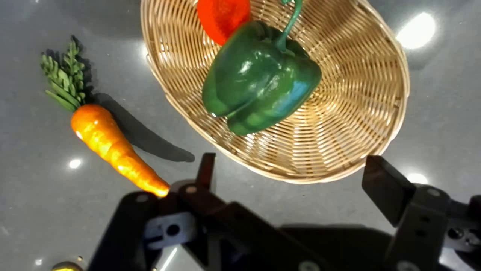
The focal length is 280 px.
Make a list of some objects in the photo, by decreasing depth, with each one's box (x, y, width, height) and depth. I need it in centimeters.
orange carrot: [41, 40, 128, 157]; 28.0 cm
wicker basket: [141, 0, 268, 184]; 24.5 cm
green bell pepper: [203, 0, 118, 135]; 18.8 cm

